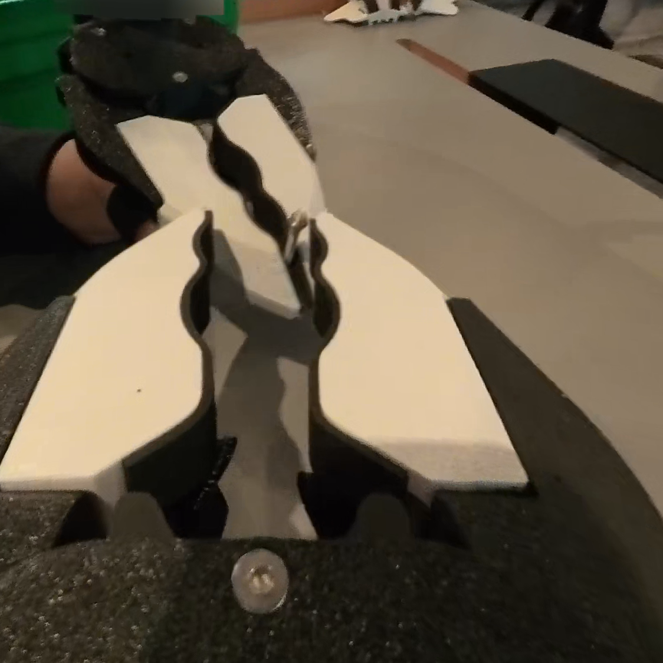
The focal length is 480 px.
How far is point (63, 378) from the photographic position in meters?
0.072

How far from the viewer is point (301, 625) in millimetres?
51

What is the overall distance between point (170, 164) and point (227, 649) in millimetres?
143

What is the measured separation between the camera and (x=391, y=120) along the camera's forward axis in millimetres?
375

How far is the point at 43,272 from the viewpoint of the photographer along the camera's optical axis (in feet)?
0.780

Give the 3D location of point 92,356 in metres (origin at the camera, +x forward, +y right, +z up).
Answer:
(0.076, -0.040, -0.004)

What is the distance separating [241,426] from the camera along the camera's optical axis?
19.0 centimetres

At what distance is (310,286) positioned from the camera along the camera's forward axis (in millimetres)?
156

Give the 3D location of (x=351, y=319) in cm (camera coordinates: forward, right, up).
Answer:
(9.0, 0.3, 0.3)

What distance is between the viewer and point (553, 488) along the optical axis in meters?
0.070

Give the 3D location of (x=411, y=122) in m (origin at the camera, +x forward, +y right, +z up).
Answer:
(0.370, 0.062, 0.168)

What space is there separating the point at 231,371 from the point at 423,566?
0.526 feet

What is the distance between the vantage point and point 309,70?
446mm

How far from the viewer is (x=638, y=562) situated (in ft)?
0.212
